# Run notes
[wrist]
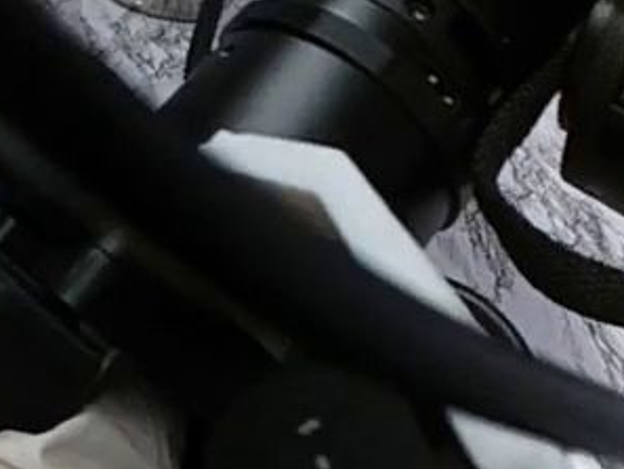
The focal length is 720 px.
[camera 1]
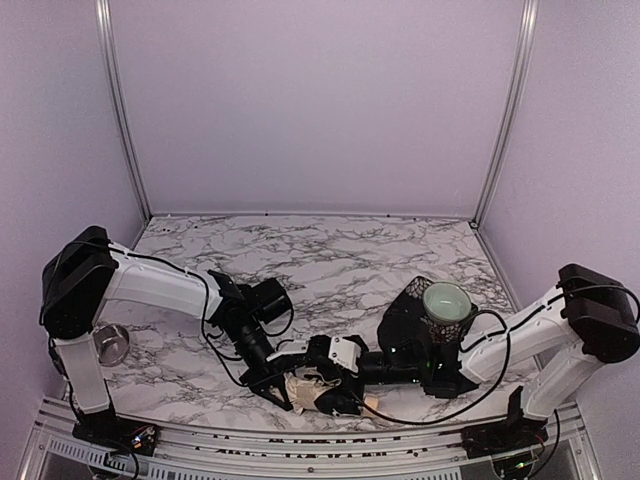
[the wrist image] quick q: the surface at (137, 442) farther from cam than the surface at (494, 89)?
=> No
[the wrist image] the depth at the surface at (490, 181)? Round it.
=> Approximately 13cm
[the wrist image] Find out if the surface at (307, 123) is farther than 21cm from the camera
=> No
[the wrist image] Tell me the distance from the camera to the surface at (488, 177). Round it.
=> Approximately 13cm
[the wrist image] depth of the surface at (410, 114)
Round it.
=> Approximately 12cm
